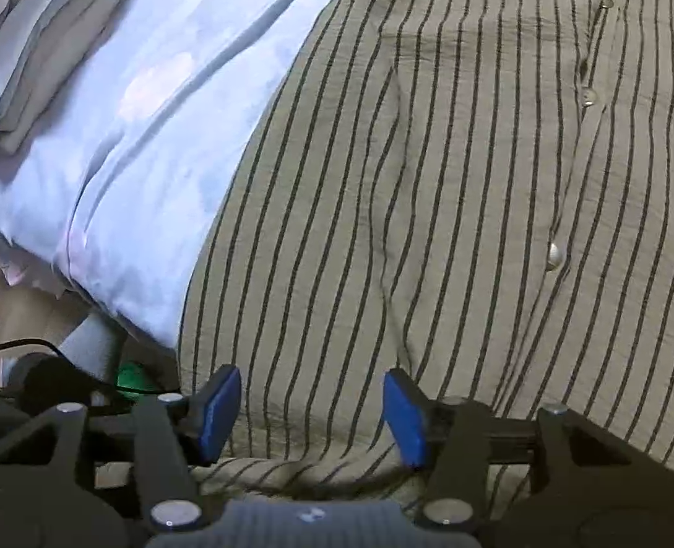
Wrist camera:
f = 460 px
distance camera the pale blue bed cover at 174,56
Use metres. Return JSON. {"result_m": 0.28}
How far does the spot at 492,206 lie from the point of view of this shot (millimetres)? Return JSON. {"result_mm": 186}
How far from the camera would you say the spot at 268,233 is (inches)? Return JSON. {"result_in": 8}
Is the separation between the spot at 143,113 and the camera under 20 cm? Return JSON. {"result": false}
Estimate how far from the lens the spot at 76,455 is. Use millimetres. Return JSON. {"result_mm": 64}
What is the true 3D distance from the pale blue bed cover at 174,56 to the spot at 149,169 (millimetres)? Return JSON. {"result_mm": 86}
